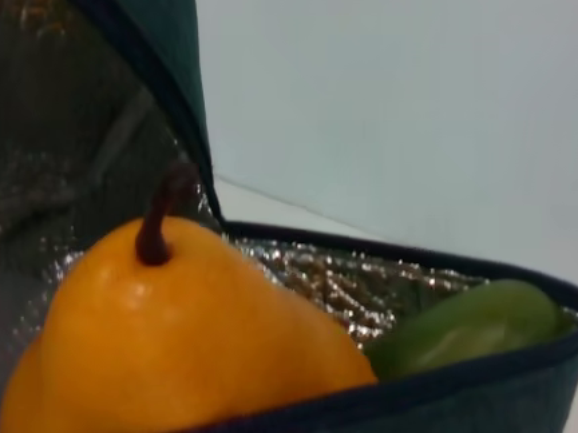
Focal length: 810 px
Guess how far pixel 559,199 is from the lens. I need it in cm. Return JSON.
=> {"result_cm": 34.6}
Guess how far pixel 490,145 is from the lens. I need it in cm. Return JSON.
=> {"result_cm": 35.8}
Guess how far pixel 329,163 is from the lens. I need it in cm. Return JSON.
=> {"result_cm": 44.4}
